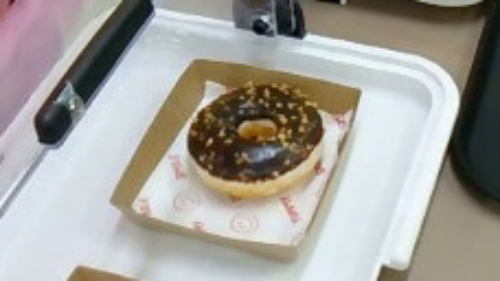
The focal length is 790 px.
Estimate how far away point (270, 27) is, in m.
0.589
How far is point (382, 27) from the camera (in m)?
0.642
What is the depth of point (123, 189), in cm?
52.2
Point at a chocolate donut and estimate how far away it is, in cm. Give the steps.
Pixel: (259, 135)
Endpoints: (187, 140), (321, 140)
Size in the image = 321 - 187 = 134 px
Physical size ≈ 9.1 cm
Distance from the camera = focal length × physical size / size in the image = 790 × 9.1 / 134 = 53.6 cm
